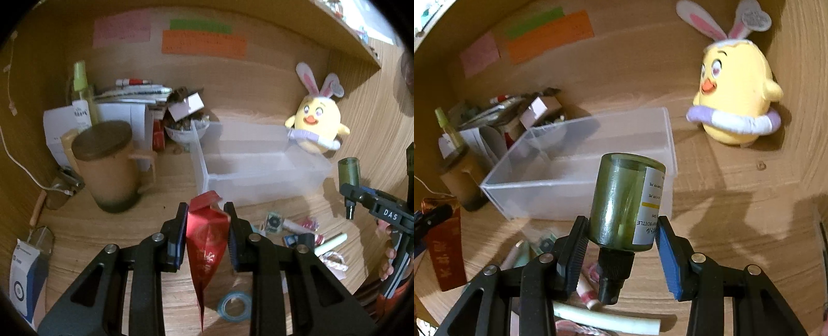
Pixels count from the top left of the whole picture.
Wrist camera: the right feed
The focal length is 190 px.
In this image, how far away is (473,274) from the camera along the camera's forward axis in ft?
0.62

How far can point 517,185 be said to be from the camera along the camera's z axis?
204 mm

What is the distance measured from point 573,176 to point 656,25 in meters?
0.33

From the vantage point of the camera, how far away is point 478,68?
35.8 cm

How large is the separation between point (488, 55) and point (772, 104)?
622 millimetres

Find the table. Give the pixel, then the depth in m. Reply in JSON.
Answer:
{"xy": [742, 222], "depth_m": 0.183}

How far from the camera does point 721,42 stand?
22.2 cm

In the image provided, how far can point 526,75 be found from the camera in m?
0.38

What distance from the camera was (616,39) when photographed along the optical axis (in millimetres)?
319

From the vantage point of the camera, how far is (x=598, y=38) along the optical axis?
321 mm

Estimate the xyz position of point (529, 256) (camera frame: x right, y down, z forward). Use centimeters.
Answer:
(-11.4, 10.9, 20.2)

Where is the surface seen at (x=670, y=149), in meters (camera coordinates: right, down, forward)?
(0.052, -0.019, 0.197)

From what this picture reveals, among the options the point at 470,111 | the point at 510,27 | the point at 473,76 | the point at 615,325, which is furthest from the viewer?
the point at 470,111

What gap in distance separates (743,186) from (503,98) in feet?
1.74

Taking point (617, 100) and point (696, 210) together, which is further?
point (617, 100)

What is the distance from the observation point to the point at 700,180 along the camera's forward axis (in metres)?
0.25

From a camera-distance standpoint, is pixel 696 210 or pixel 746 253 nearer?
pixel 746 253

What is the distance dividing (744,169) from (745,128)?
0.227ft
